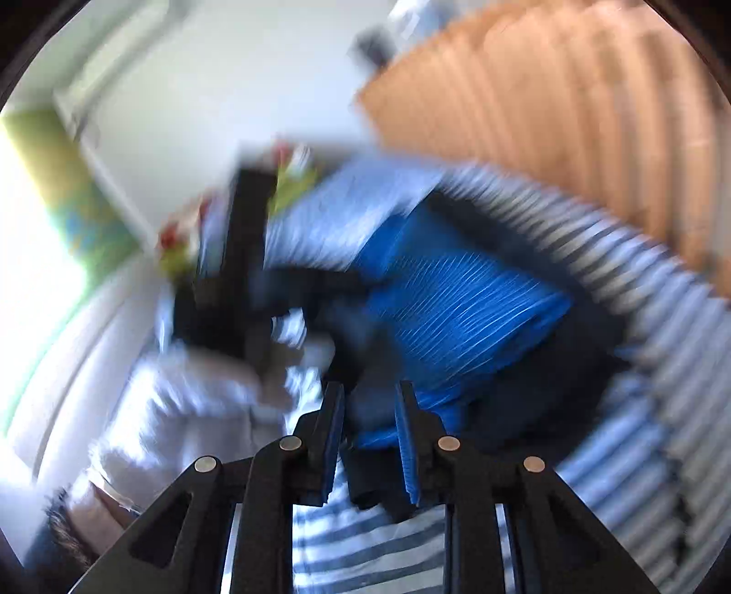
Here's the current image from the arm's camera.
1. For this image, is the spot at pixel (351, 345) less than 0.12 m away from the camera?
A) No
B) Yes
A
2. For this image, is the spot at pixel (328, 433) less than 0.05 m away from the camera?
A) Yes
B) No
B
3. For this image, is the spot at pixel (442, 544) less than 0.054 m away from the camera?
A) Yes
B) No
B
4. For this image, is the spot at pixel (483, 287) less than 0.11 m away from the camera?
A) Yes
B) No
B
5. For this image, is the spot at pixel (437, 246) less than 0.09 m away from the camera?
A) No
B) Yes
A
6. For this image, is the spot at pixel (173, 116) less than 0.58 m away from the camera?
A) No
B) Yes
A
